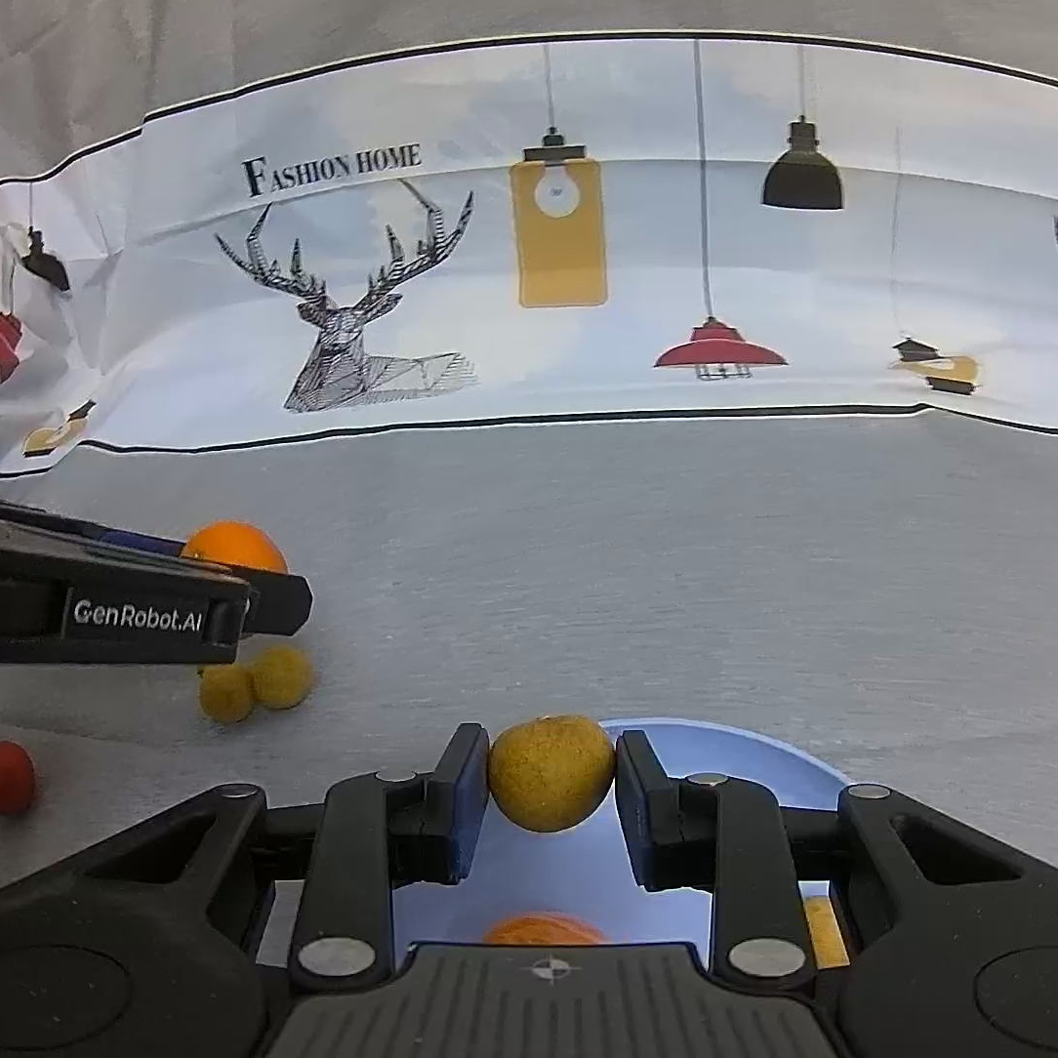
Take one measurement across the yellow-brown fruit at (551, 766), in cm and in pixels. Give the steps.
Real size ≈ 2.2 cm
Endpoints: (547, 716), (557, 832)
Size in the image = √((557 - 547)² + (832 - 716)²) = 116 px
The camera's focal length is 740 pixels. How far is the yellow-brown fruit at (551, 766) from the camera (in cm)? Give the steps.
Distance = focal length × real size / size in the image = 740 × 2.2 / 116 = 14.0 cm
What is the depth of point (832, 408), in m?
0.384
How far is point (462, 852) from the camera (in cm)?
9.7
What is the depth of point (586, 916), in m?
0.223
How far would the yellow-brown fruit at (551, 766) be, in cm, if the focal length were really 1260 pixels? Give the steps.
Distance = focal length × real size / size in the image = 1260 × 2.2 / 116 = 23.9 cm
